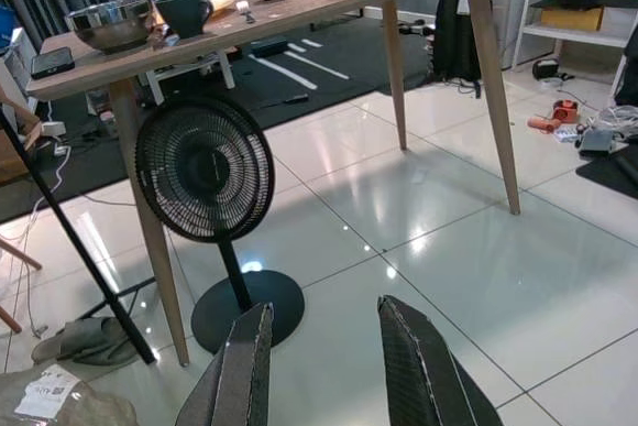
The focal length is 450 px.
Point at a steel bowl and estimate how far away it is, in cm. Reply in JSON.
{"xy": [116, 25], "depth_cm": 77.8}
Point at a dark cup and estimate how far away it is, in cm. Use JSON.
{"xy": [184, 12], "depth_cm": 76.1}
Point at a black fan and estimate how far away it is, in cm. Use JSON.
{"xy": [204, 155], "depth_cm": 91.0}
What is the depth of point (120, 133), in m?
0.861
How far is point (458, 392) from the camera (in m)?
0.076
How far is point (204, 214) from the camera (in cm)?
92.4
